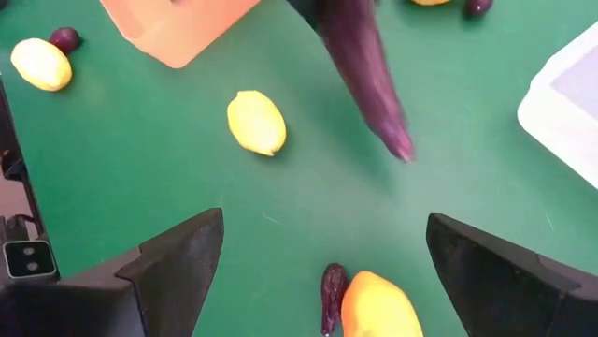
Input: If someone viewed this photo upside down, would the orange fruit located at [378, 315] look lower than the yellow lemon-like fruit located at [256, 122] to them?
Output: no
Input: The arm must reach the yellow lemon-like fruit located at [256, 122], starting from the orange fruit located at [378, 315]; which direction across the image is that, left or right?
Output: left
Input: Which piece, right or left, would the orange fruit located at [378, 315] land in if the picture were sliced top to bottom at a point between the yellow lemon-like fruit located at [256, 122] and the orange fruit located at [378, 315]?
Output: right
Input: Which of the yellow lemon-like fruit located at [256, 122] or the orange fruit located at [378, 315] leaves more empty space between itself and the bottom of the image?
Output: the yellow lemon-like fruit
